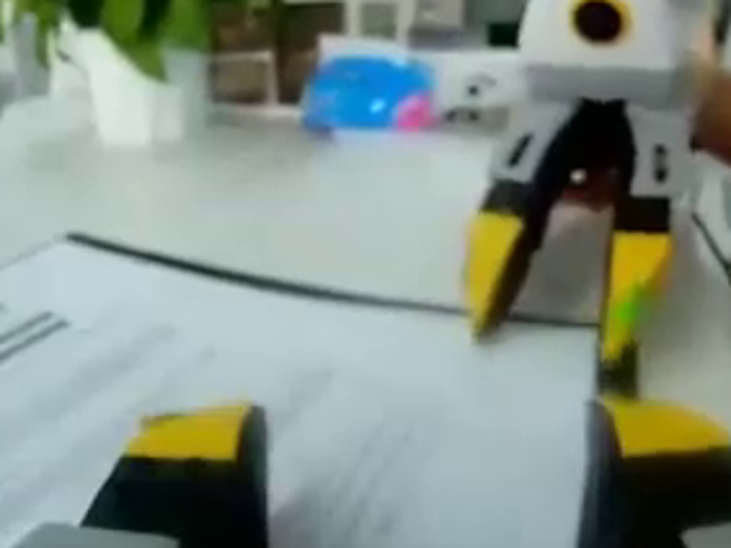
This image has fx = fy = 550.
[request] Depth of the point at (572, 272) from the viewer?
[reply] The point at (572, 272) sits about 254 mm away.
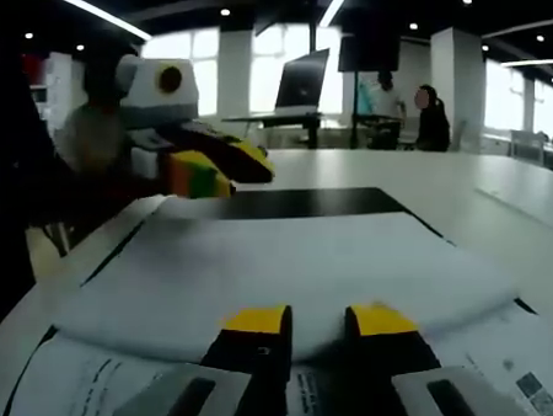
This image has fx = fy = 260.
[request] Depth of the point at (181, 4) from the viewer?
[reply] The point at (181, 4) sits about 2941 mm away.
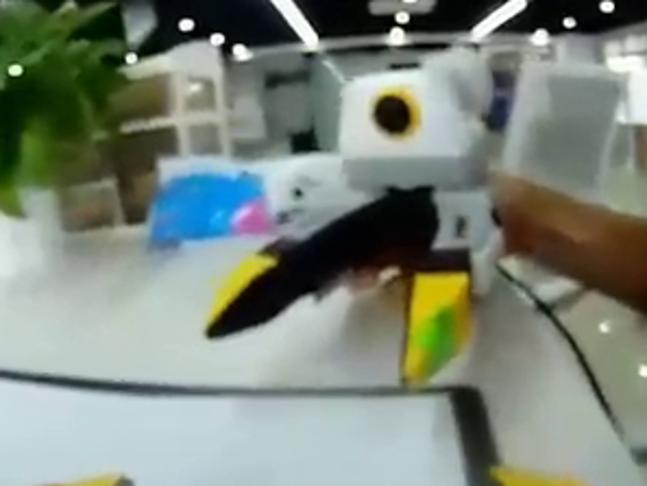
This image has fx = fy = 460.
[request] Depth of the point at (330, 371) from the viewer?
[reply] The point at (330, 371) sits about 225 mm away.
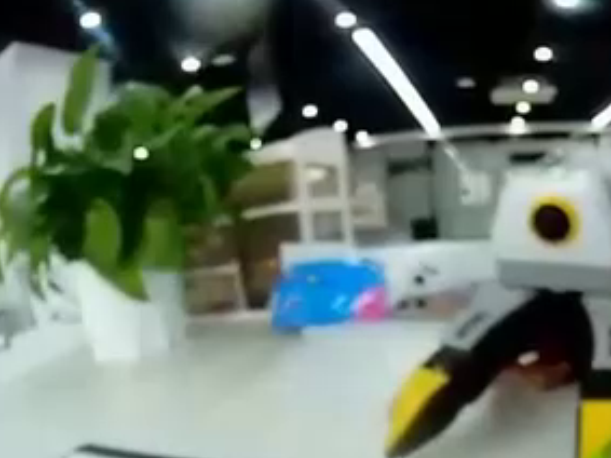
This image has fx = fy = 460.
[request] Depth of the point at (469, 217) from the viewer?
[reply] The point at (469, 217) sits about 5001 mm away.
